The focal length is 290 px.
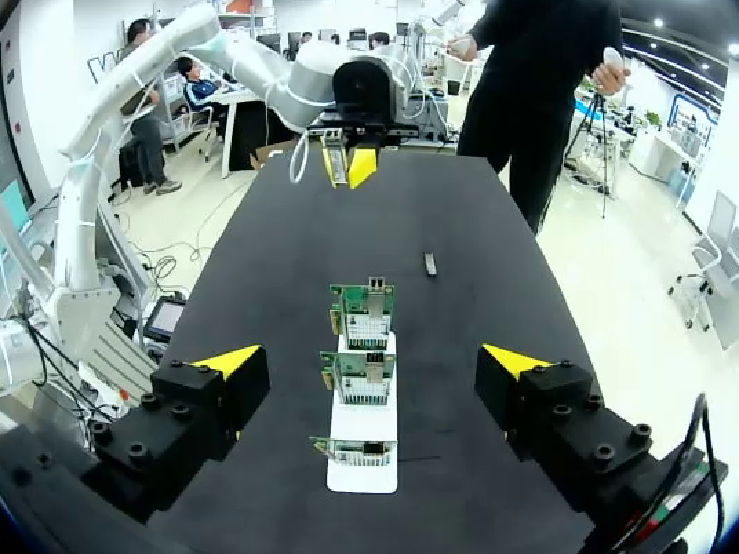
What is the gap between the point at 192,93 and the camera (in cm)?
202.2

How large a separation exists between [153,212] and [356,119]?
2.511m

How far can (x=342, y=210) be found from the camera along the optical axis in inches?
24.25

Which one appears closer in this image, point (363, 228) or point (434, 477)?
point (434, 477)

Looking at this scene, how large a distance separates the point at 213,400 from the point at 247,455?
0.314 m

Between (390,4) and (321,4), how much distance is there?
125.2 cm

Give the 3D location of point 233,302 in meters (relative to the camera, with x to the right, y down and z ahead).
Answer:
(-0.229, 0.047, 0.456)

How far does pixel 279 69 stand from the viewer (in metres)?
0.424

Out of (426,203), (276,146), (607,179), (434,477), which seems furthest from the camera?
(607,179)

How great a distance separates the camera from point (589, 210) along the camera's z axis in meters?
2.010

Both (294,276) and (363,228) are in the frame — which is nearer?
(294,276)

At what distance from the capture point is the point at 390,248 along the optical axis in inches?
21.00

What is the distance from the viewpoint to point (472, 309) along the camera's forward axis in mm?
437

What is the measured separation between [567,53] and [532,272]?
696 mm

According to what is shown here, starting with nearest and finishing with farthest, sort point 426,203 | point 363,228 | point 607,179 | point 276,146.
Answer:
point 363,228, point 426,203, point 276,146, point 607,179

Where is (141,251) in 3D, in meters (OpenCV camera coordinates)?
(-1.674, -0.136, 1.649)

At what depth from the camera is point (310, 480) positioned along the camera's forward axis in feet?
0.909

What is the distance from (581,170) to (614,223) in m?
0.974

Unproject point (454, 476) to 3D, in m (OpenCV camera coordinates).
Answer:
(0.095, 0.238, 0.274)

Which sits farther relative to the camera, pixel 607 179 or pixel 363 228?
pixel 607 179

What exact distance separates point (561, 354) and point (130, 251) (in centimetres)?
179.2

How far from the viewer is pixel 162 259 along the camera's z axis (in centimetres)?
159.5

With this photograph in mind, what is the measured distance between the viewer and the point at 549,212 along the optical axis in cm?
195.9
